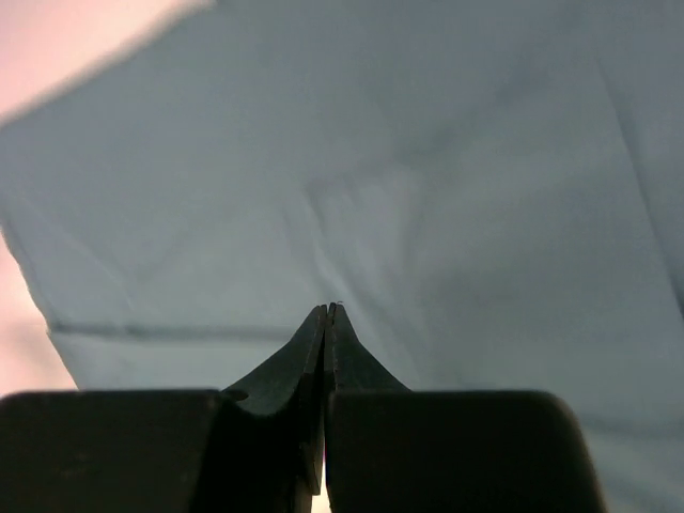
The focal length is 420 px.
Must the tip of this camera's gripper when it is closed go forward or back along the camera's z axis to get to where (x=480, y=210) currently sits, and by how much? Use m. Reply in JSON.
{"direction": "forward", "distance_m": 0.099}

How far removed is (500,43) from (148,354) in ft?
1.392

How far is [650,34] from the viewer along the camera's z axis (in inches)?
7.46

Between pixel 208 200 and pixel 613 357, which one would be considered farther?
pixel 208 200

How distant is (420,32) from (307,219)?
5.40 inches

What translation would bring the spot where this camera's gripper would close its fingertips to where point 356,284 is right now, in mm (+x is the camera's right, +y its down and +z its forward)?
(14, -1, 152)

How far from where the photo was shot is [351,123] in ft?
0.866

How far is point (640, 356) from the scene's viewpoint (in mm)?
235

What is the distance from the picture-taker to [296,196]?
0.298 metres

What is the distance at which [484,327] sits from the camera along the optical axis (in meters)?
0.270

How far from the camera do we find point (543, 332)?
255 mm

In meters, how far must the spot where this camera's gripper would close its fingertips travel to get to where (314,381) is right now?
0.063

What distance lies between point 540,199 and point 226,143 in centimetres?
21.7

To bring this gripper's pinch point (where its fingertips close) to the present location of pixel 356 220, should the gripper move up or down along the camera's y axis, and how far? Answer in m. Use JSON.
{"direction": "up", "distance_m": 0.045}

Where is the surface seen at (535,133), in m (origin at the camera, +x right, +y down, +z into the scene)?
(0.102, -0.067, 0.222)

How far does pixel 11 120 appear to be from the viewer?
414mm

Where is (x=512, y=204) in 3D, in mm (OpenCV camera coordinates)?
(96, -31, 239)

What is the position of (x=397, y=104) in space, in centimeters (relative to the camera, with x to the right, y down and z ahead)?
(3.1, -9.1, 24.8)

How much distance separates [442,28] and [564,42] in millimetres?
61

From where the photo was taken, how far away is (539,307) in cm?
25.1

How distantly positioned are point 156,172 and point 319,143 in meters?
0.158

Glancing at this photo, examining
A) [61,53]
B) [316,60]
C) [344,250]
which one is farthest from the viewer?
[61,53]

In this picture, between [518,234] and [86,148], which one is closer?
[518,234]

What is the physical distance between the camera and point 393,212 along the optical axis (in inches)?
10.68

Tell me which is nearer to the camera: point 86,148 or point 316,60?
point 316,60

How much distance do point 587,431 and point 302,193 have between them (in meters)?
0.240

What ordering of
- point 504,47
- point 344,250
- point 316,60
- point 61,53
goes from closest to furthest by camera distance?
1. point 504,47
2. point 316,60
3. point 344,250
4. point 61,53
